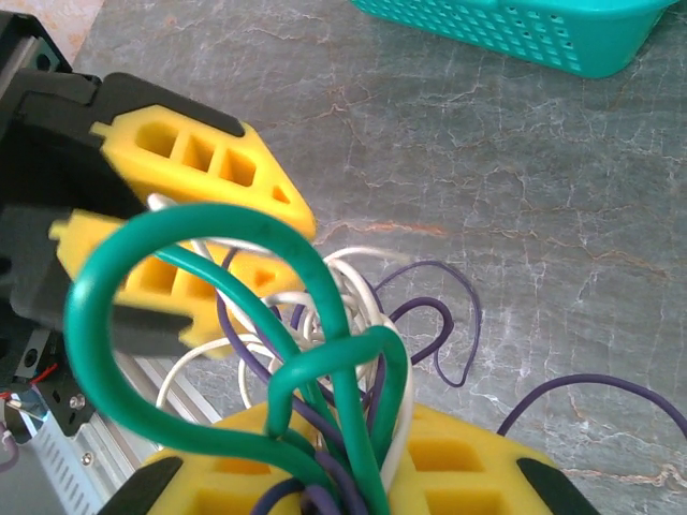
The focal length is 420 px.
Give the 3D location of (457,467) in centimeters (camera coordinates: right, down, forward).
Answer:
(1.9, 3.7, 7.1)

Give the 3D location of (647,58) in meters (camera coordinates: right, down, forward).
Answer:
(0.159, -0.104, 0.220)

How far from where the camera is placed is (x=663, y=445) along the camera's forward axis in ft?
0.60

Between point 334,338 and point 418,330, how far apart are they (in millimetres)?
200

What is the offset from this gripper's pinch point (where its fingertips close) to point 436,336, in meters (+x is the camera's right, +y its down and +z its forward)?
(0.051, 0.012, 0.149)

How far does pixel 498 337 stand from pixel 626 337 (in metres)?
0.06

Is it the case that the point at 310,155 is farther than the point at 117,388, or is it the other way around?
the point at 310,155

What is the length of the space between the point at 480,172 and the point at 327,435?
0.22m

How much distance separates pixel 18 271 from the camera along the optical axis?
9.8 centimetres

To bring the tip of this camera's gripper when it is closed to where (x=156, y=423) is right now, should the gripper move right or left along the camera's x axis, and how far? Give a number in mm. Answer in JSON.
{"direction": "left", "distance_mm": 22}

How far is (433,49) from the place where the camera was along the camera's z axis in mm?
285

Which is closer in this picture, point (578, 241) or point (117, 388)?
point (117, 388)

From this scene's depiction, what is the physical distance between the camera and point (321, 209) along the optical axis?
301mm

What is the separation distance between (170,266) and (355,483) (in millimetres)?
74

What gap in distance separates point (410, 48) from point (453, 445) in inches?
11.28

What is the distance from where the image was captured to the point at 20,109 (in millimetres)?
108

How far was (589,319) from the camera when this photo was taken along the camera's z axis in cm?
20.8

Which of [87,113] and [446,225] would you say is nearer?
[87,113]

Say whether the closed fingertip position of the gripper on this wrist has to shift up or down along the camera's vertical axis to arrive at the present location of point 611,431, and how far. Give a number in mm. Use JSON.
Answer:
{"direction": "down", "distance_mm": 48}

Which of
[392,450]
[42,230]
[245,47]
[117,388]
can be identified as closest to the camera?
[117,388]

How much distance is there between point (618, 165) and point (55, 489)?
0.51 meters

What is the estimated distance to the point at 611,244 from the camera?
210 millimetres

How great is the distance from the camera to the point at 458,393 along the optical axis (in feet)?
0.75

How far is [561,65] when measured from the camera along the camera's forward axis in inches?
8.92

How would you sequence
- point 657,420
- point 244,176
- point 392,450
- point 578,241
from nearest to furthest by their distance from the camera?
point 392,450, point 244,176, point 657,420, point 578,241

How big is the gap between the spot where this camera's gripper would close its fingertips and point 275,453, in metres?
0.04

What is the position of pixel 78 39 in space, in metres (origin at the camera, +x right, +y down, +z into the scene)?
(-0.363, -0.290, 0.561)
